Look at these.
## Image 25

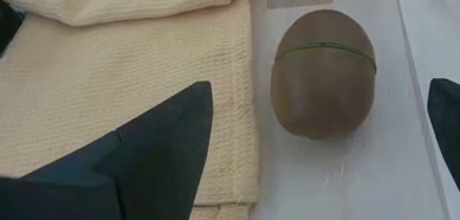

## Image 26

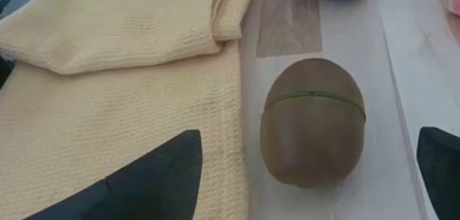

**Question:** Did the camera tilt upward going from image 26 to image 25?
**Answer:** no

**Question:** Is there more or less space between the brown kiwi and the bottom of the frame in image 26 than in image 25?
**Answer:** less

